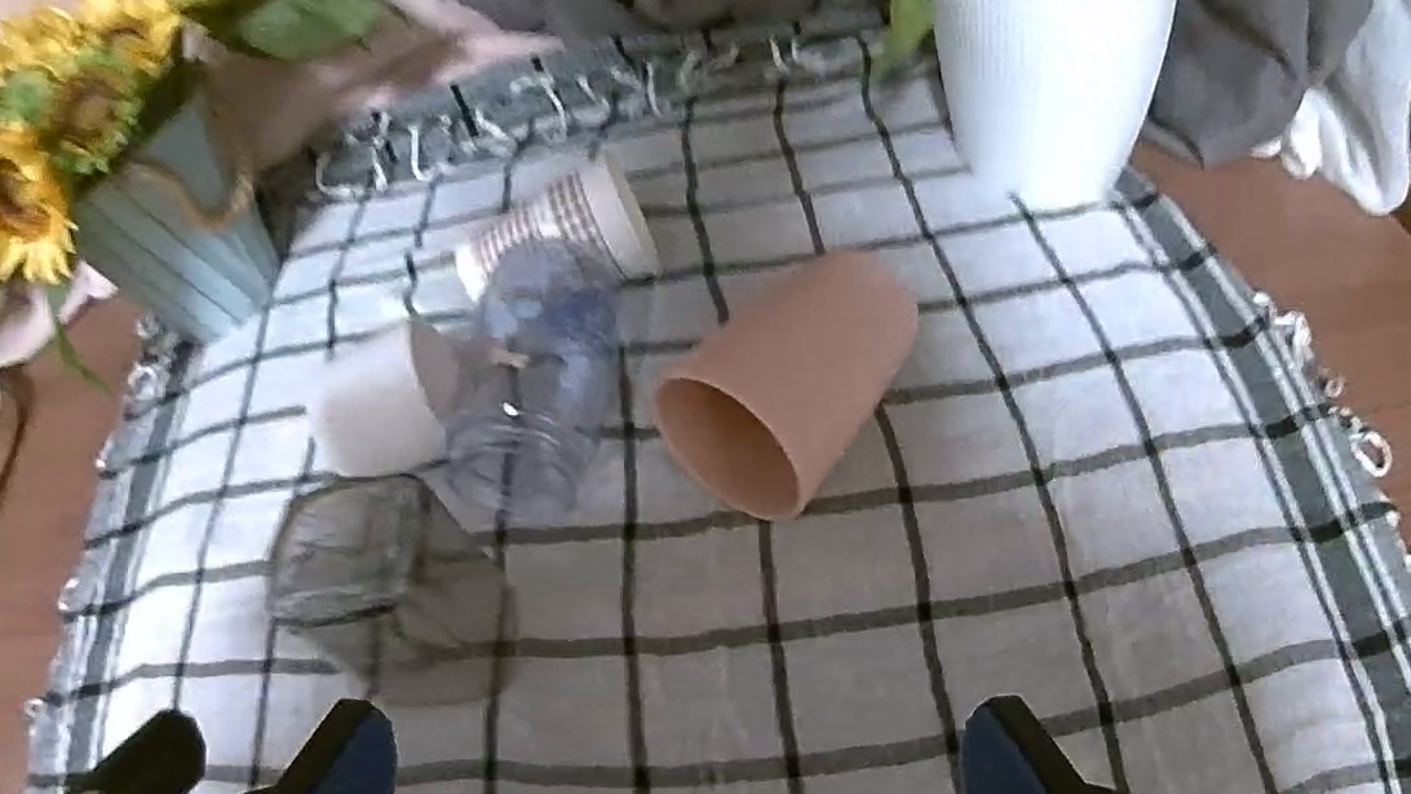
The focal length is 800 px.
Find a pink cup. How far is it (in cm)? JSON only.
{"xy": [769, 402], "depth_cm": 27.5}
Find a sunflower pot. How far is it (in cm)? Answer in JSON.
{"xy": [173, 228], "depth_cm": 40.6}
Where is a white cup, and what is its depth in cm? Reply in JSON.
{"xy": [389, 391], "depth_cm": 33.4}
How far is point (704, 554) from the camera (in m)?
0.324
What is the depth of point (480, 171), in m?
0.523
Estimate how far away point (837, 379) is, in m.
0.292
